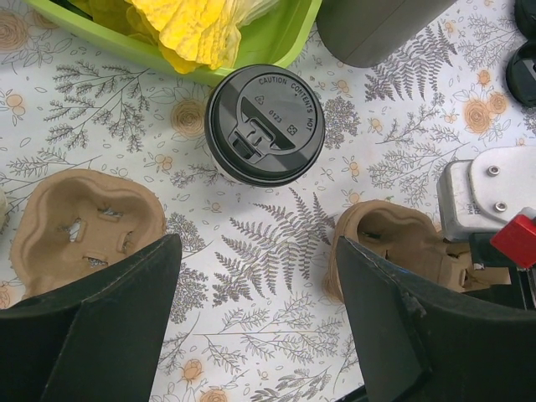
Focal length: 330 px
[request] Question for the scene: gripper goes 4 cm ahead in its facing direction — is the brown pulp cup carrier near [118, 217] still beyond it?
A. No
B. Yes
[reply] B.
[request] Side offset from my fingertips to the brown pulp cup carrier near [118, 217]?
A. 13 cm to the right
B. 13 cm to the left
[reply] B.
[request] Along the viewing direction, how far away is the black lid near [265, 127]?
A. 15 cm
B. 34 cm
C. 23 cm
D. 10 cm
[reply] C.
